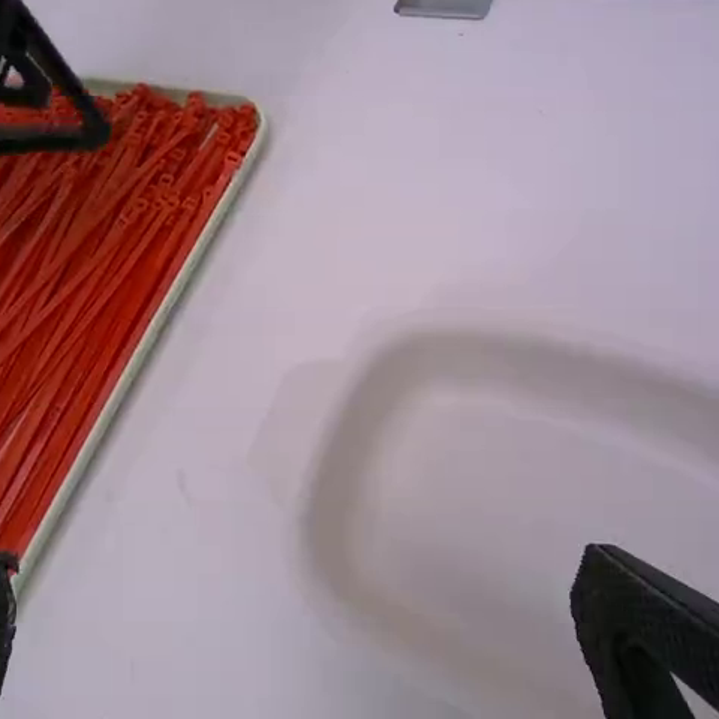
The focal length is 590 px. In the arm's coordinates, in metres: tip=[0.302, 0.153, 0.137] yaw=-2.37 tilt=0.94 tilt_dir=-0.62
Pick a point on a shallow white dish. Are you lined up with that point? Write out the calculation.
Shallow white dish: at (517, 496)
Going straight down, the gripper lands at: (399, 629)
Offset right in the picture ≈ 0.054 m
Offset up in the picture ≈ 0.052 m
Picture right, in the arm's axes = (cos(yaw), sin(yaw)) = (cos(-2.37), sin(-2.37)) = (-0.717, -0.697)
Picture up, in the arm's axes = (-sin(yaw), cos(yaw)) = (0.697, -0.717)
Move = offset right × picture right + offset up × picture up = 0.054 × (-0.717, -0.697) + 0.052 × (0.697, -0.717) = (-0.002, -0.075) m
Target = tip + move = (0.302, 0.153) + (-0.002, -0.075) = (0.300, 0.078) m
Length of the move = √((-0.002)² + (-0.075)²) = 0.075 m
Lined up (within 0.02 m)? 0.075 ≥ 0.02, so no
